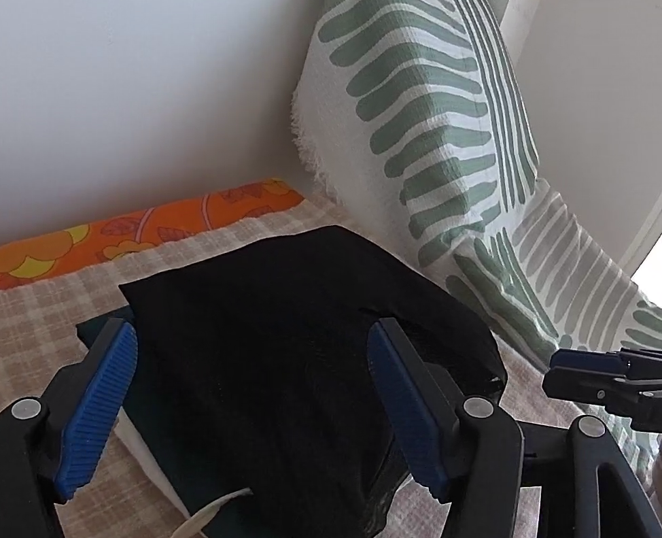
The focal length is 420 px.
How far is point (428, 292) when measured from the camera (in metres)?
0.345

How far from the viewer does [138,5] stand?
1.148ft

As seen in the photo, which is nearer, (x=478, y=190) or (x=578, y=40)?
(x=478, y=190)

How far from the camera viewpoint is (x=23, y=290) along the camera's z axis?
29.7 centimetres

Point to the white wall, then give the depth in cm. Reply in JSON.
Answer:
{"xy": [124, 2], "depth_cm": 33.4}

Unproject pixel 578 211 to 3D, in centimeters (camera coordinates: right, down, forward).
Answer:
(80.7, -15.1, 117.5)

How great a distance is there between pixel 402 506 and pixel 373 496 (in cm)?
8.1

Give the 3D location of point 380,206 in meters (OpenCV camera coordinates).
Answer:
(0.073, -0.089, 0.600)

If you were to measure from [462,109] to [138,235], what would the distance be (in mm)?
515

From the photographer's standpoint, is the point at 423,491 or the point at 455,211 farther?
the point at 455,211

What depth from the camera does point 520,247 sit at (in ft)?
2.694

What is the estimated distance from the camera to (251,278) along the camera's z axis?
0.941 feet

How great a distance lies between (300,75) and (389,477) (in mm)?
574

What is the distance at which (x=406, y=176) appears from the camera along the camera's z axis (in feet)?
1.870

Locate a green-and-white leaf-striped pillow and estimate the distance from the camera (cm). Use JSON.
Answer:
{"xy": [423, 104], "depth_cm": 52.1}

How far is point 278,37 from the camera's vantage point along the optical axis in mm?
529

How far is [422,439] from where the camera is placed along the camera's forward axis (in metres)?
0.081

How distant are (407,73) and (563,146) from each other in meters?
0.889

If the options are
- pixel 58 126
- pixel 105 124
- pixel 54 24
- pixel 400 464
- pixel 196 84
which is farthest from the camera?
pixel 196 84

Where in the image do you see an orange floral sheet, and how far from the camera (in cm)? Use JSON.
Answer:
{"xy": [124, 239], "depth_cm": 40.8}

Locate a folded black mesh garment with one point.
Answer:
(302, 368)
